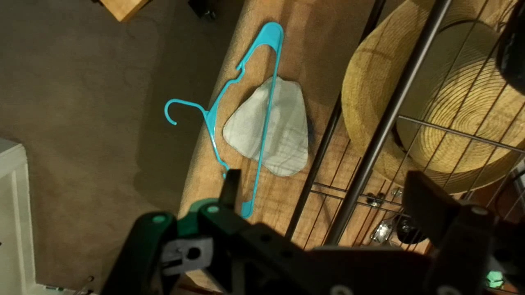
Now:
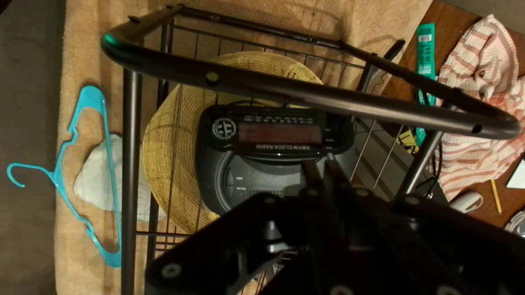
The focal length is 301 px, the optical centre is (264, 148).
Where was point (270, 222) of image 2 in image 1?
on the gripper
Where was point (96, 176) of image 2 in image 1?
[248, 119]
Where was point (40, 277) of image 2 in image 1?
[105, 253]
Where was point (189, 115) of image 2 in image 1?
[394, 41]
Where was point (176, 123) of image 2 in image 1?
[378, 49]
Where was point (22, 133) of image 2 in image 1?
[123, 108]
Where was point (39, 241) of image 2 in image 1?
[113, 216]
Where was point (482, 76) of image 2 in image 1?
out of view
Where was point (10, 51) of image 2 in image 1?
[130, 29]
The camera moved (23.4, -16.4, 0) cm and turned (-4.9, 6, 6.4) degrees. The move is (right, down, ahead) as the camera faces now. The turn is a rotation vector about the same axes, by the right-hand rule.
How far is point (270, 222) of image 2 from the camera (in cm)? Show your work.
Match in image 1: it moves with the camera, so can't triangulate
Estimated depth: about 11.3 cm
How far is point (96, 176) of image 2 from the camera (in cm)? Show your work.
Match in image 1: (248, 119)
Lens distortion: small
With the camera's turn undone = (248, 119) rotated by (4.9, -6, -6.4) degrees = (211, 96)
Disparity in x = 211 - 96 = 115 px
Pixels from centre = 211 - 264 = -53 px
Depth = (focal length * move right - pixels from centre * move ahead) / disparity = (301 * 23.4 - (-53) * 0) / 115 = (7043.4 - 0) / 115 = 7043.4 / 115 = 61.2 cm
